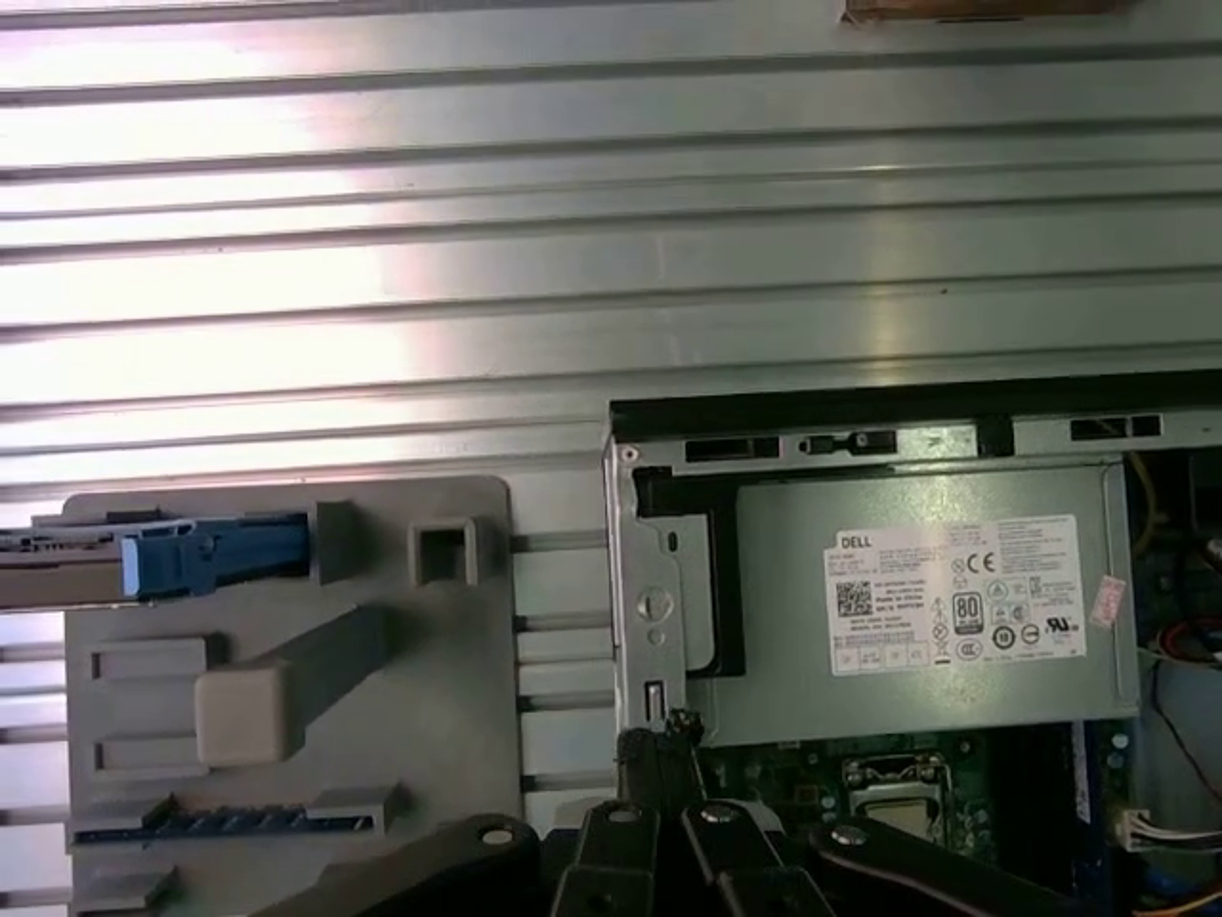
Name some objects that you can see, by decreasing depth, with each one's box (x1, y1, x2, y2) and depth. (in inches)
1. green circuit board: [701, 732, 997, 862], 14.1 in
2. blue plastic connector: [120, 514, 309, 600], 8.8 in

